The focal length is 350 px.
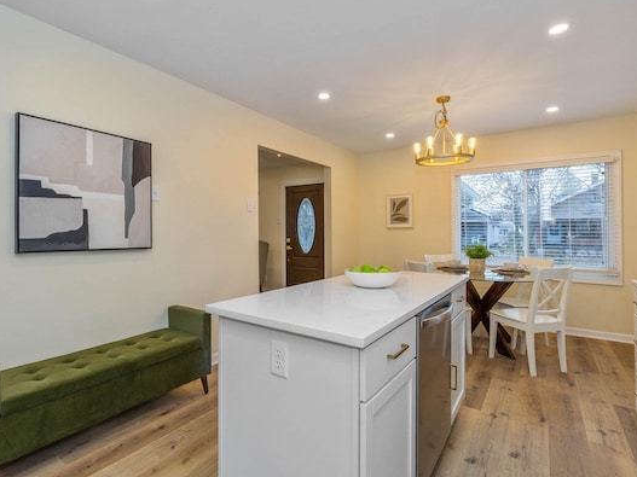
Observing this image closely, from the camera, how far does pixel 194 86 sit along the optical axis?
300 centimetres

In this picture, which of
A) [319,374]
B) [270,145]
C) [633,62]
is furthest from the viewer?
[270,145]

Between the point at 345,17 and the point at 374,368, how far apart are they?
2004 mm

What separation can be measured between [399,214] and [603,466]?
12.5 ft

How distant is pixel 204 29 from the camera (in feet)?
7.16

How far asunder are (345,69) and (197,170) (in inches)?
60.3

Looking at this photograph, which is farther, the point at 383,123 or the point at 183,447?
the point at 383,123

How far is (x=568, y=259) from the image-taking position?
14.0 ft

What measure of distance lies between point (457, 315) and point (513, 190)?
3143 mm

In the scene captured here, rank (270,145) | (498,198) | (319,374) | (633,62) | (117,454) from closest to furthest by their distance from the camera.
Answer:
(319,374), (117,454), (633,62), (270,145), (498,198)

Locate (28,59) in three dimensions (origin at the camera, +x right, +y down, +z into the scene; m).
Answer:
(-1.76, -1.08, 2.01)

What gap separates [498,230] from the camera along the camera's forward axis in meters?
4.65

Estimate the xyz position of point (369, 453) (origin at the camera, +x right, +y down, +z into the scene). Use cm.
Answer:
(16, 68, 111)

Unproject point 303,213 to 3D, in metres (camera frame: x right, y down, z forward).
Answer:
(-0.26, -0.44, 5.96)

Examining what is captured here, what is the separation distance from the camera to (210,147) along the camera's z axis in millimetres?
3187

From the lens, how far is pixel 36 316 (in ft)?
6.75

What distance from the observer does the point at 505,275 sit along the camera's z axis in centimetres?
343

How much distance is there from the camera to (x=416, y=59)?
2.58m

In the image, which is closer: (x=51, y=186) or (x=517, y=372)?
(x=51, y=186)

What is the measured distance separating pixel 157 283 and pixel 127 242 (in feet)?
1.41

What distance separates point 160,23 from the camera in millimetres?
2111

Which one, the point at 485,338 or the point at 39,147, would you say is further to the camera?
the point at 485,338

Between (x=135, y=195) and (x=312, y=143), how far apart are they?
8.63 ft
